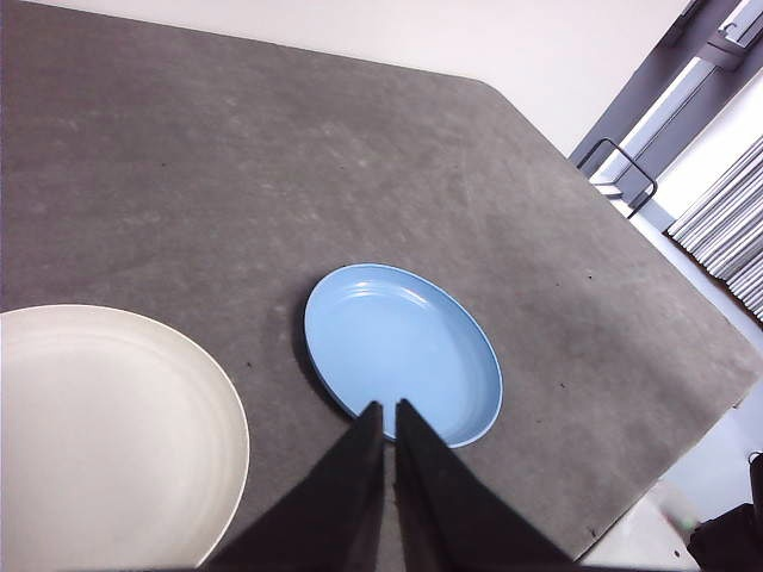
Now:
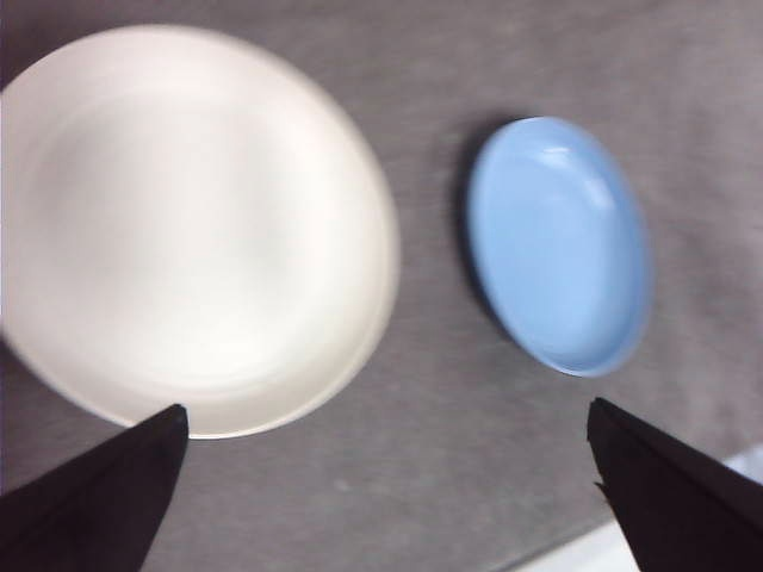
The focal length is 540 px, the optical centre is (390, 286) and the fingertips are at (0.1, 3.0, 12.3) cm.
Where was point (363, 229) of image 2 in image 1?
[216, 404]
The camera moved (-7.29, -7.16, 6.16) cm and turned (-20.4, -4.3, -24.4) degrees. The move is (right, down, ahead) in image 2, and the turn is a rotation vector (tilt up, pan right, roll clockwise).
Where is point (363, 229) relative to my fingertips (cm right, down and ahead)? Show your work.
In image 1: (216, 404)
Lens distortion: small
With the camera's turn undone = (216, 404) rotated by (20.4, 4.3, 24.4) degrees = (266, 141)
Shift in x = 266 - 363 = -97 px
Pixels from centre = 266 - 390 = -124 px
Depth = (focal length × move right - pixels from centre × move ahead) / shift = (540 × (-7.29) - (-124) × 6.16) / (-97) = (-3936.6 - (-763.84)) / (-97) = -3172.76 / (-97) = 32.7 cm
Right of the camera = (x - centre x) × depth / focal length = (363 - 390) × 32.7 / 540 = -1.6 cm
Down from the camera = (y - centre y) × depth / focal length = (229 - 286) × 32.7 / 540 = -3.5 cm
From the fingertips = (right, down, depth) - fingertips = (-1.6, -3.5, 32.7) - (0.1, 3.0, 12.3) = (-1.7, -6.5, 20.4) cm
If I closed now, would that point be between the fingertips? no
